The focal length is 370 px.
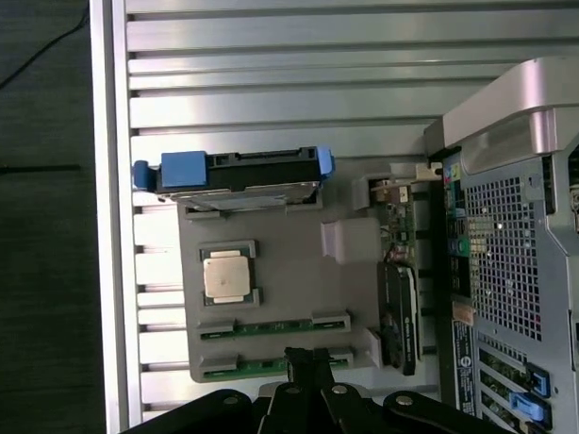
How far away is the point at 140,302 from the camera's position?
373mm

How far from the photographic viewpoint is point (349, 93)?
0.39m

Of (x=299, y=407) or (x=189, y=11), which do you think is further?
(x=189, y=11)

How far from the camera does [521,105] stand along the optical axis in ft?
0.75

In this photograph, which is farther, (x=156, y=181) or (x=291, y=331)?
(x=291, y=331)

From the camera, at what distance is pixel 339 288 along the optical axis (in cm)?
37.0

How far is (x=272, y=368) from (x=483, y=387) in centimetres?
20.1

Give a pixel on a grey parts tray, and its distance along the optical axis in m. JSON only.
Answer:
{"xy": [301, 275], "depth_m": 0.370}

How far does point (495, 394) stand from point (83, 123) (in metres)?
1.35

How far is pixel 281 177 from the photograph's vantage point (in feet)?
0.74

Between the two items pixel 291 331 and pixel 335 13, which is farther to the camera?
pixel 335 13

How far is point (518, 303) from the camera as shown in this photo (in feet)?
0.86

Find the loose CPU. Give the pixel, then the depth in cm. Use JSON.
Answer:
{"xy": [225, 277], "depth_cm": 35.5}

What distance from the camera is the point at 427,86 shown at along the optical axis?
39.4 cm

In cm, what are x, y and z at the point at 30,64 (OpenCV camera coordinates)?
(-87.9, -51.7, 125.5)

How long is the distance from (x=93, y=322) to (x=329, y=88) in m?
1.16

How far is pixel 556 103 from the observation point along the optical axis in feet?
0.72

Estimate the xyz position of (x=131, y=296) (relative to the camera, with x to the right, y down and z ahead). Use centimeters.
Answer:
(-16.0, 8.1, 37.3)

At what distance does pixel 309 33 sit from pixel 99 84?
0.23 m
